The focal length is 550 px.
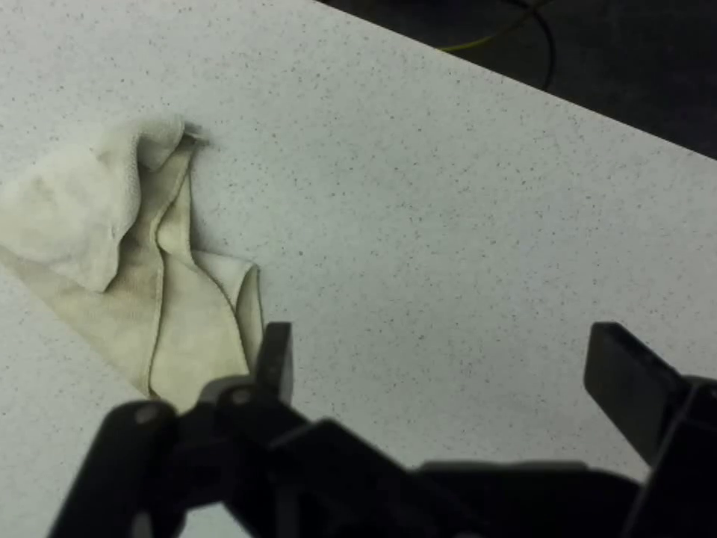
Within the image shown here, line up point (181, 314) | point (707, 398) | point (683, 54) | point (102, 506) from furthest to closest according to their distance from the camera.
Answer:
point (683, 54)
point (181, 314)
point (707, 398)
point (102, 506)

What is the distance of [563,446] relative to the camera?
0.404m

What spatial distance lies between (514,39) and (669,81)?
34.3 cm

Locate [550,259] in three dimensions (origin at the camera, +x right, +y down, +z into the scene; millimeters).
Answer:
(124, -6, 363)

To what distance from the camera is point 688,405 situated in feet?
0.379

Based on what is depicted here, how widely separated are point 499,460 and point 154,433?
354 millimetres

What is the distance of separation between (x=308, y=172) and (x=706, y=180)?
24.7cm

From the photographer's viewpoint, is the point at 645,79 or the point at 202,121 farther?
the point at 645,79

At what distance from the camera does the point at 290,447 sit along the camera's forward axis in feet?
0.300

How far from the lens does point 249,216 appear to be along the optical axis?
349 mm

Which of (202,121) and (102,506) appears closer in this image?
(102,506)

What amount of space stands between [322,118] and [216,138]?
6.7 centimetres

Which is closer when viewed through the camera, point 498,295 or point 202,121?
point 202,121

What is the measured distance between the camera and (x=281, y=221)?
13.79 inches

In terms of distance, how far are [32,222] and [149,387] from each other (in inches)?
5.13

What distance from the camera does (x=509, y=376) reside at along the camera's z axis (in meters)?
0.387

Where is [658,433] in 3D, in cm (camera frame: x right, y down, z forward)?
(6.9, 3.8, 13.0)

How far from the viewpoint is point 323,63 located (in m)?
0.324

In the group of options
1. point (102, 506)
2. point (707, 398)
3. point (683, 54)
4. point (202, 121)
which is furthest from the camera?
point (683, 54)

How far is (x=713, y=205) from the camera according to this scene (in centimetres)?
35.6

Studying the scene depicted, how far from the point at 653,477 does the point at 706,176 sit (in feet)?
1.069

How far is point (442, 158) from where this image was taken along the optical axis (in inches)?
13.46

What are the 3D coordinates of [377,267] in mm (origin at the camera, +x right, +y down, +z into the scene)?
(12, -1, 361)
